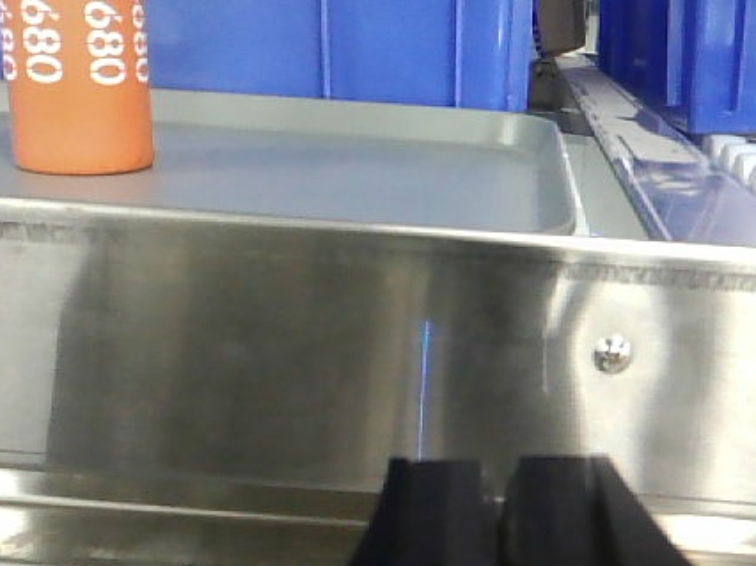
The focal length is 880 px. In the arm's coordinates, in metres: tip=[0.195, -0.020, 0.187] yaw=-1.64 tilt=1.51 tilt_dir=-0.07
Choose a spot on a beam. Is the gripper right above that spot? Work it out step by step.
Beam: pixel (453, 361)
Spot straight below the gripper: (490, 497)
Offset right in the picture ≈ -0.007 m
Offset up in the picture ≈ 0.086 m
Picture right, in the arm's axes = (cos(yaw), sin(yaw)) = (cos(-1.64), sin(-1.64)) = (-0.069, -0.998)
Picture up, in the arm's axes = (-sin(yaw), cos(yaw)) = (0.998, -0.069)
Move = offset right × picture right + offset up × picture up = -0.007 × (-0.069, -0.998) + 0.086 × (0.998, -0.069) = (0.086, 0.001) m
Target = tip + move = (0.195, -0.020) + (0.086, 0.001) = (0.281, -0.019) m
Length of the move = √(0.086² + 0.001²) = 0.086 m
Lined up (within 0.02 m)? 0.086 ≥ 0.02, so no
